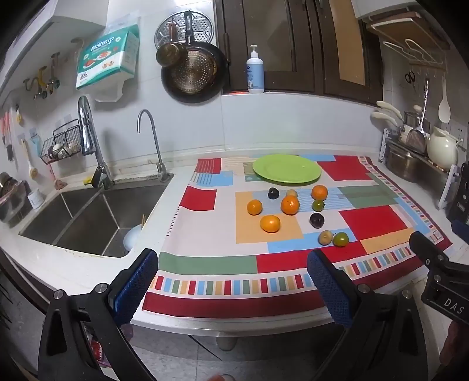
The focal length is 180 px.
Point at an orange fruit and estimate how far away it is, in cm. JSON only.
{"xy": [290, 204], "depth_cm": 36.0}
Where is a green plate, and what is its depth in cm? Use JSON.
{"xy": [282, 168], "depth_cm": 56.8}
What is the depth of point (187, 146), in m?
0.645
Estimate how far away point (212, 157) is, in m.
0.651
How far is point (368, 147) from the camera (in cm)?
61.8
